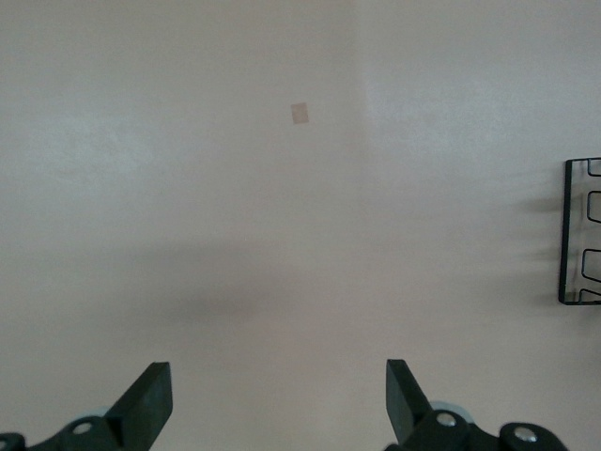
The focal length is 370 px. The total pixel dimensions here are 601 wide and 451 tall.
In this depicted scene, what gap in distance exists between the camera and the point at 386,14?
52.9 cm

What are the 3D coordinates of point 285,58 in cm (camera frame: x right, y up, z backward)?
(-2.8, 25.7, -54.4)

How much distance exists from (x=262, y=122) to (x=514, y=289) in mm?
476

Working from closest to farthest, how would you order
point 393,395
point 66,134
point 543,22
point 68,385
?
1. point 393,395
2. point 543,22
3. point 66,134
4. point 68,385

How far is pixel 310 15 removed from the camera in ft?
1.754

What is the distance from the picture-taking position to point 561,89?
532mm

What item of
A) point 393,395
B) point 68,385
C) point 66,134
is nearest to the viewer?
point 393,395

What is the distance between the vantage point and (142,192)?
582 mm

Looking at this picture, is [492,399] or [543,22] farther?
[492,399]

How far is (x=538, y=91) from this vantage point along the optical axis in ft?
1.752

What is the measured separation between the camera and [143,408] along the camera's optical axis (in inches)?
4.87

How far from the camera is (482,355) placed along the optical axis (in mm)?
591

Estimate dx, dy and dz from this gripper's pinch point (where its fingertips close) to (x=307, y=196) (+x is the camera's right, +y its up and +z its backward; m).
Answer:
(0.017, 0.113, -0.406)

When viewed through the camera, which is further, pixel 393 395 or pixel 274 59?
pixel 274 59

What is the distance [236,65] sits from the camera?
549 millimetres

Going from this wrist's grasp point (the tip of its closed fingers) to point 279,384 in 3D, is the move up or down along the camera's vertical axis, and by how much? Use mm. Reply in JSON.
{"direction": "down", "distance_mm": 201}

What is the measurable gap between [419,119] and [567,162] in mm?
233

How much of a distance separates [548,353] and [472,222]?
0.253m

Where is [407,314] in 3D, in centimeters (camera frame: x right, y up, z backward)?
(16.8, -13.7, -58.8)

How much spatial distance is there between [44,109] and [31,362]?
43.1 centimetres

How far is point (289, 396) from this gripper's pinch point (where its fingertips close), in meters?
0.504

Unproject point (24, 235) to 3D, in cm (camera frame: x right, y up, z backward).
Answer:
(-46.4, -1.0, -60.1)

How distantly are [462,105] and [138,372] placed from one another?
683 millimetres

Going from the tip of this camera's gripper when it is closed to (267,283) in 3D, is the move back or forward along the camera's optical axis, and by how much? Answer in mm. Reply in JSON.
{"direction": "forward", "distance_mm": 428}

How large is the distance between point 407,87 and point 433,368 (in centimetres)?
44.9

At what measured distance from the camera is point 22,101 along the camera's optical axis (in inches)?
22.49

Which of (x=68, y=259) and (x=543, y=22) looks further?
(x=68, y=259)
